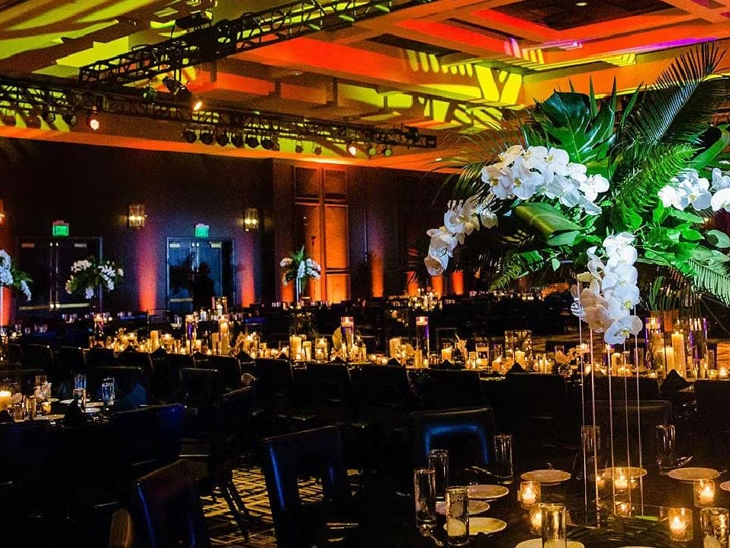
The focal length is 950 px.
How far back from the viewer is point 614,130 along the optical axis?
225 cm

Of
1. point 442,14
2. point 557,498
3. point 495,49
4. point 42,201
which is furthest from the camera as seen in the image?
point 42,201

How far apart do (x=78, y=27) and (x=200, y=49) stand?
971mm

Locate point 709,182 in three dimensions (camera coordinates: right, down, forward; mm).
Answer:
(826, -219, 2195)

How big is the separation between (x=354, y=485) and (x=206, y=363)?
1704mm

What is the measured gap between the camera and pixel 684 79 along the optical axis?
2177 millimetres

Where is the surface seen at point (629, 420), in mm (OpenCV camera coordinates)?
(975, 540, 3406)

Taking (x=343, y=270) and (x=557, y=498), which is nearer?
(x=557, y=498)

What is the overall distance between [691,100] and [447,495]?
43.8 inches

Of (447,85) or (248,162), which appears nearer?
(447,85)

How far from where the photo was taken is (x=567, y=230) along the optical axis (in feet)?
6.89

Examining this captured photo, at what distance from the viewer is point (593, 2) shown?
8.84 metres

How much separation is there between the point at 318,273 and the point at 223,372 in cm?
979

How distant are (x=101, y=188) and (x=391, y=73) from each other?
567cm

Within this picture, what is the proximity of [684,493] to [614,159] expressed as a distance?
3.69ft

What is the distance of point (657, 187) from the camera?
6.75 ft

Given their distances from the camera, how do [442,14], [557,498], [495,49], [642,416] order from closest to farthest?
[557,498] → [642,416] → [442,14] → [495,49]

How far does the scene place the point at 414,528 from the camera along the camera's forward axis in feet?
8.40

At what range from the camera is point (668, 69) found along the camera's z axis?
2.24 meters

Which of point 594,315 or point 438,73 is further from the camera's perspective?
point 438,73

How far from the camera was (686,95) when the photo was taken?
2.14 m

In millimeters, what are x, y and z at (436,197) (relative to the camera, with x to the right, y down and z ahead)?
(217, -231, 2841)

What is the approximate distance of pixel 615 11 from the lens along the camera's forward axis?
9232 millimetres
